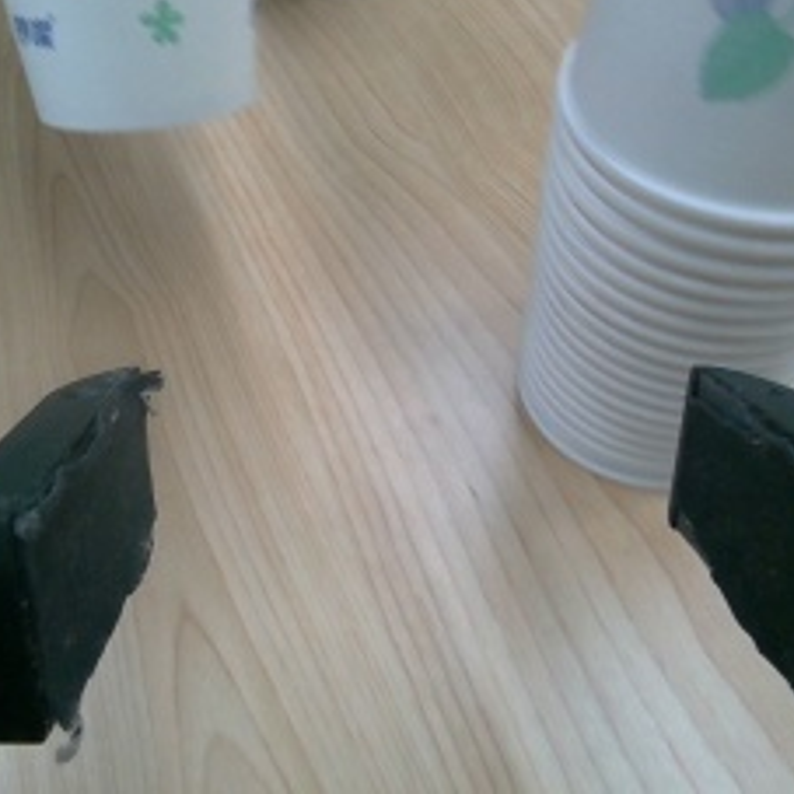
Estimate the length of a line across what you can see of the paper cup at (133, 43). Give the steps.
Actual size ≈ 5.0 cm
Edge pixels: (19, 43), (253, 43)
Apparent size = 253 − 19 = 234 px
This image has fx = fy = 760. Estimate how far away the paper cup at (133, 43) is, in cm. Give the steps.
Depth = focal length × actual size ÷ apparent size = 760 × 5.0 ÷ 234 = 16.2 cm
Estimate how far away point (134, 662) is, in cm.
18.3
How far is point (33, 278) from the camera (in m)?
0.262
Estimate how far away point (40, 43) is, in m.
0.160
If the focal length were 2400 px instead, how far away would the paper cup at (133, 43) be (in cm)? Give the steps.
Depth = focal length × actual size ÷ apparent size = 2400 × 5.0 ÷ 234 = 51.3 cm
